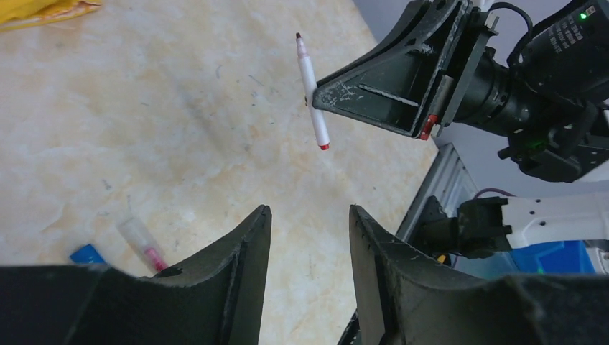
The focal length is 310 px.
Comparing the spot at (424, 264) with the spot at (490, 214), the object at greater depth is the spot at (490, 214).
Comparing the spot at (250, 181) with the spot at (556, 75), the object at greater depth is the spot at (250, 181).
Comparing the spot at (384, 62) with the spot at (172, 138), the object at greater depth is the spot at (172, 138).
